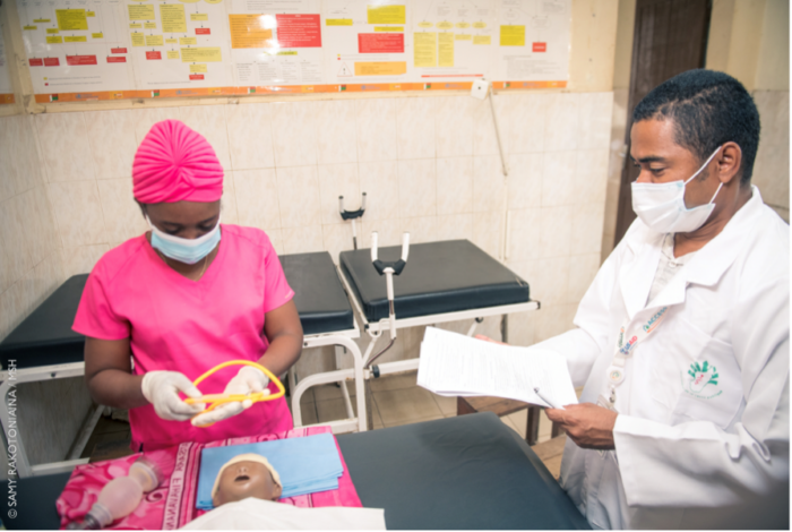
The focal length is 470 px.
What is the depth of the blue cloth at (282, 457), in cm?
93.5
